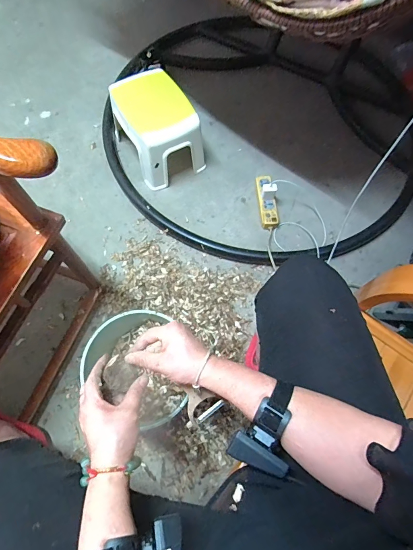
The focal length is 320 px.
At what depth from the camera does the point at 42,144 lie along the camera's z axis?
409 millimetres

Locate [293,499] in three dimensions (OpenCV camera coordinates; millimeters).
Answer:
(98, 252, 361)

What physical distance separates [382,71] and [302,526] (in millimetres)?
1546

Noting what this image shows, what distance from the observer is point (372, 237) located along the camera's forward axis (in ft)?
3.493

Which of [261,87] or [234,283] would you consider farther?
[261,87]

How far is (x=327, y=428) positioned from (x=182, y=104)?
96.6cm

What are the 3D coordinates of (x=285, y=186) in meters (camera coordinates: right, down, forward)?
(0.266, -0.300, 1.089)

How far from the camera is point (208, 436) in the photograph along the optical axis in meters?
0.812

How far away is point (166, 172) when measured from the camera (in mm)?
1057

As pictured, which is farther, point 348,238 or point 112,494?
point 348,238

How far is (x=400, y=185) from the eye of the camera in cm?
115.1

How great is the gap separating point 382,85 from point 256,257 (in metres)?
0.939

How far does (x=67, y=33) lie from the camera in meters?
1.452

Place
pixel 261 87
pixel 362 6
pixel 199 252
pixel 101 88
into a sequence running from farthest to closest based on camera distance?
pixel 261 87 > pixel 101 88 > pixel 199 252 > pixel 362 6

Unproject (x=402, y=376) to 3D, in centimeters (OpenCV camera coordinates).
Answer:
(34.3, 17.7, 56.3)

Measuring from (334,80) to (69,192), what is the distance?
110.3 cm

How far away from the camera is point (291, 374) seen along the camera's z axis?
0.459 m

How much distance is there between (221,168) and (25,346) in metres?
0.848

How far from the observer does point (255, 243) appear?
102.7 cm

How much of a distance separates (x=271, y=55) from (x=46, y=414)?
1.539m

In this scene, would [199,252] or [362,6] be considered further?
[199,252]

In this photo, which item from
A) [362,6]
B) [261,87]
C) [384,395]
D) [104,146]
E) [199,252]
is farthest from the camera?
[261,87]

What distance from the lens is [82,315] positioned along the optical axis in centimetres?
86.7
